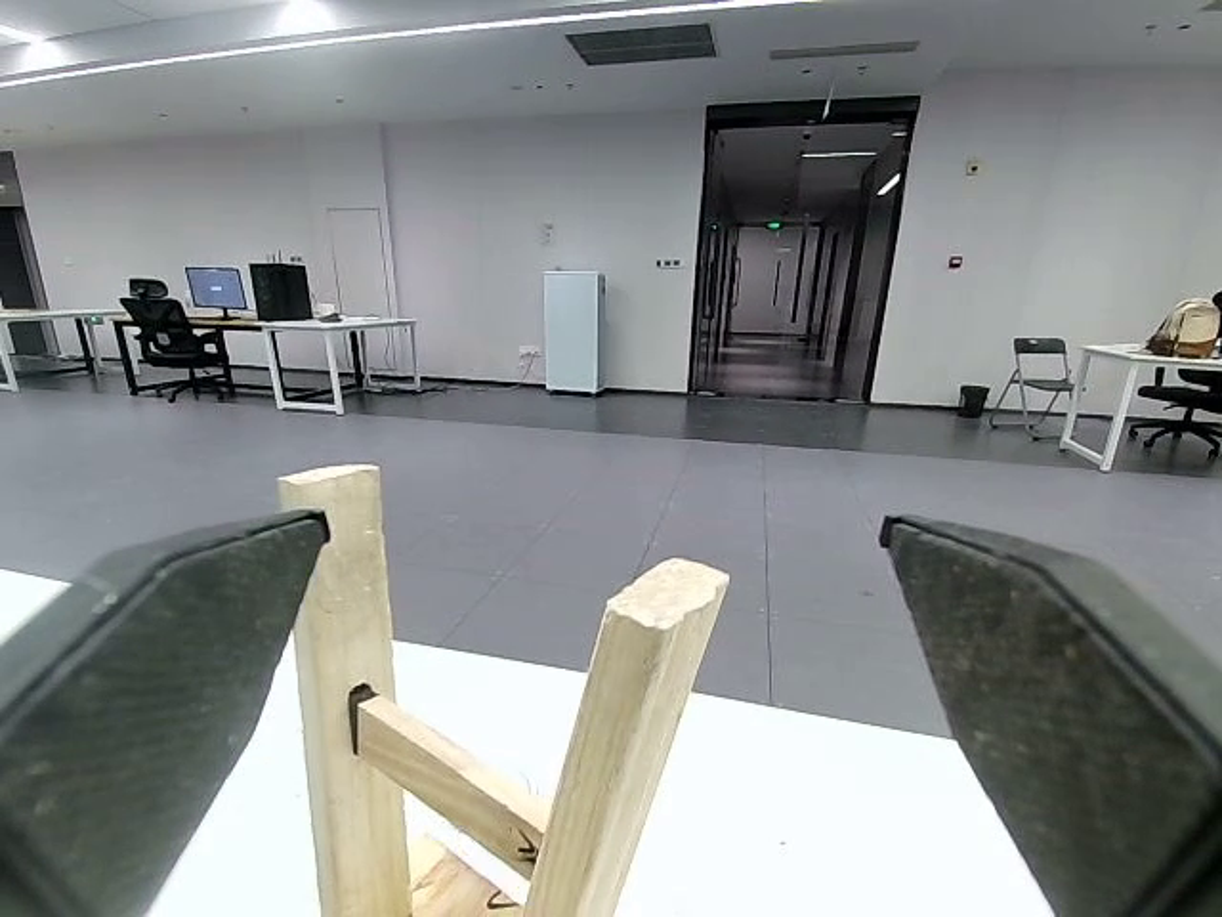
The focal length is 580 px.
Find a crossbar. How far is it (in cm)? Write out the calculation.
Location: (440, 763)
Opposite edges: (430, 808), (469, 754)
Span in pixels = sqrt((469 - 430)**2 + (808 - 754)**2) = 67 px
Actual span ~ 2.2 cm
Depth = focal length * actual span / span in pixels = 580 * 2.2 / 67 = 19.0 cm
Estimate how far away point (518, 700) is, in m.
0.45
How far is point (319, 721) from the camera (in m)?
0.19
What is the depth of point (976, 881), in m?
0.32
